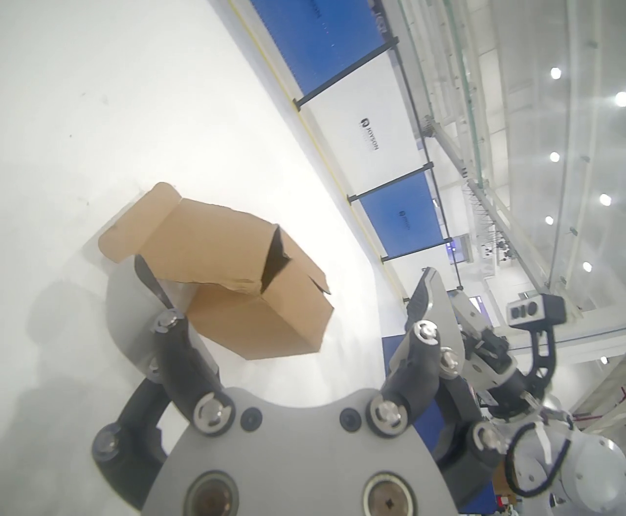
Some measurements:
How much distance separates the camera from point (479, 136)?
Estimated at 473.0 cm.
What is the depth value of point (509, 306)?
The camera is 31.7 cm from point (509, 306).
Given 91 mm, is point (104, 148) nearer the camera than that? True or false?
false
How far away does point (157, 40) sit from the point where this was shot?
Depth: 24.4 cm.
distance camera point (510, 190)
522.1 cm.
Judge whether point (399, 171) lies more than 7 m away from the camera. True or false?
false
